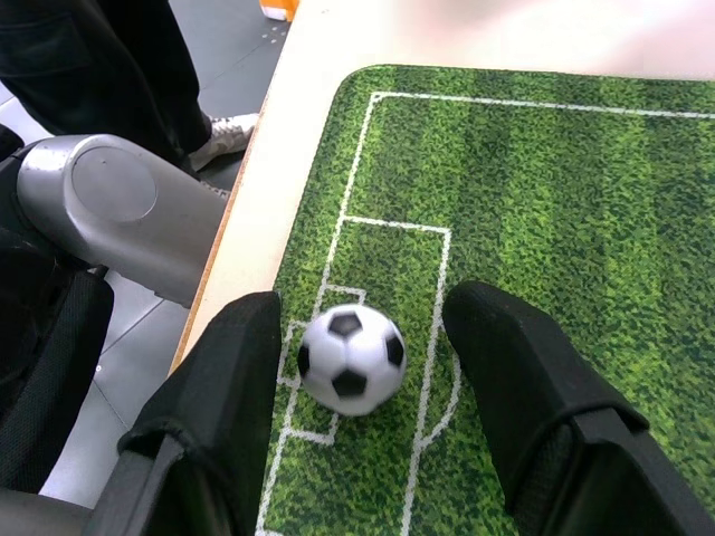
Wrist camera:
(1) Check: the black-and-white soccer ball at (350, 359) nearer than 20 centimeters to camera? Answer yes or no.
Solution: Yes.
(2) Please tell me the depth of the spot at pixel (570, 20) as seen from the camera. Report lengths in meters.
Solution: ~0.146 meters.
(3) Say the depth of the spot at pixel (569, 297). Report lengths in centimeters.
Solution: ~10.4 centimeters.
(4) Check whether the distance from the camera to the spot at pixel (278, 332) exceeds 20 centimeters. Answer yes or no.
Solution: No.
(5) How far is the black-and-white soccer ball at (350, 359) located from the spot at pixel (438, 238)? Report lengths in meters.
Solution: ~0.046 meters.
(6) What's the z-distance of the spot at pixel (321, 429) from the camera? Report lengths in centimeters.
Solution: ~9.9 centimeters.
